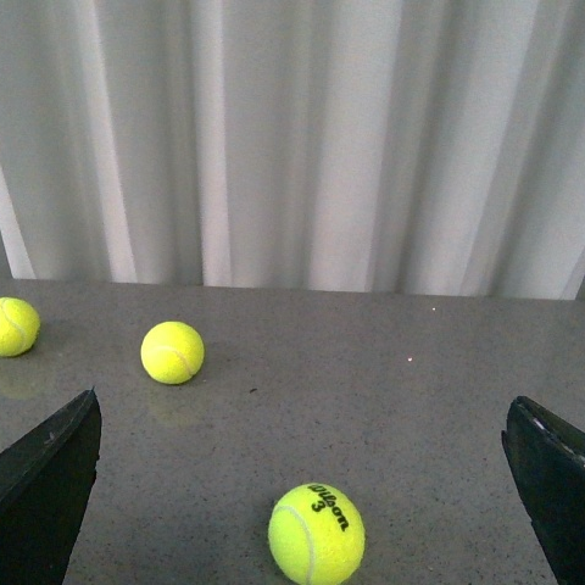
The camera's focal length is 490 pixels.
I want to know how far the tennis ball at <316, 527> is from the camera. Answer in m. Answer: Around 0.316 m
Relative to the gripper's current aim, how far over and up or down is the tennis ball at <316, 527> in m? Answer: Right: 0.032 m, then down: 0.218 m
